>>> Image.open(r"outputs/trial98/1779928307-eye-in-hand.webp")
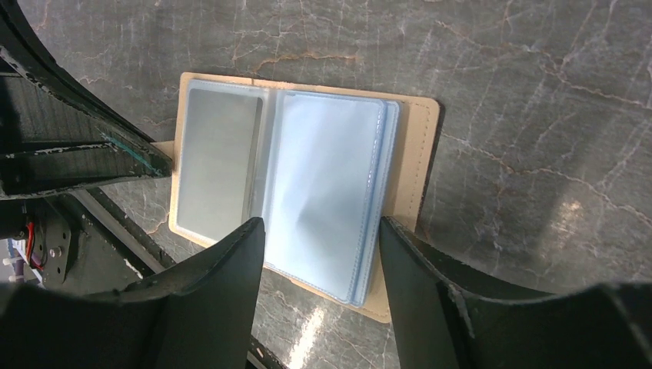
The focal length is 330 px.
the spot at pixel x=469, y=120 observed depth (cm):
13
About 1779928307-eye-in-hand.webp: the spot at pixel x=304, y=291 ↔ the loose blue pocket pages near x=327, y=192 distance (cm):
6
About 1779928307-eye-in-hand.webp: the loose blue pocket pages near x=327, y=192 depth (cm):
16
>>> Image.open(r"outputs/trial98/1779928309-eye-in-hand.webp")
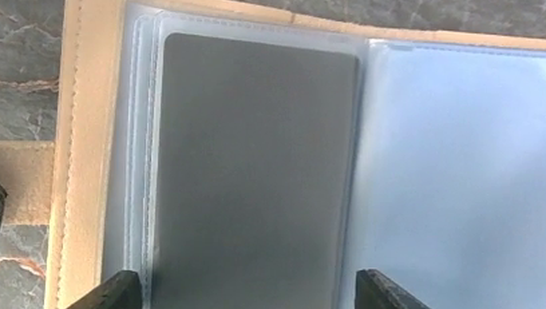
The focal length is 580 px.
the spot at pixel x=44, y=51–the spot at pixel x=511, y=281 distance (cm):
16
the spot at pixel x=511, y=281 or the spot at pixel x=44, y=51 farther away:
spot at pixel x=44, y=51
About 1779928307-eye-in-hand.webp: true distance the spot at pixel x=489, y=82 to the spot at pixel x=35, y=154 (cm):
22
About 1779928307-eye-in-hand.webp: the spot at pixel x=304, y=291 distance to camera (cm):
18
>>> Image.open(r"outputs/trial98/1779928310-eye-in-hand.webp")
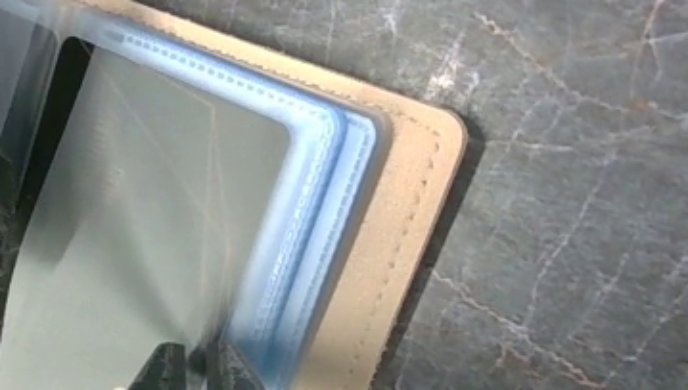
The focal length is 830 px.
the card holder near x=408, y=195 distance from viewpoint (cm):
14
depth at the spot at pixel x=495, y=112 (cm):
14
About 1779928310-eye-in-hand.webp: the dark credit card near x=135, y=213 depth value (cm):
16
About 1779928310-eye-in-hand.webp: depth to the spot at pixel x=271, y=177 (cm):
15
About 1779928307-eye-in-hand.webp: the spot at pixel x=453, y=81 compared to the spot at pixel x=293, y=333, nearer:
spot at pixel x=453, y=81
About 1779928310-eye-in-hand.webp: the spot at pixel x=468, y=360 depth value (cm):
14
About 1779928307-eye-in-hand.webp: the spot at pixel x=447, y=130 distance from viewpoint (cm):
14
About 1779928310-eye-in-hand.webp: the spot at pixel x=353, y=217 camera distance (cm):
15
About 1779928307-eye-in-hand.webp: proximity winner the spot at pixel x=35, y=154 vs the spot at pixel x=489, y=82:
spot at pixel x=489, y=82
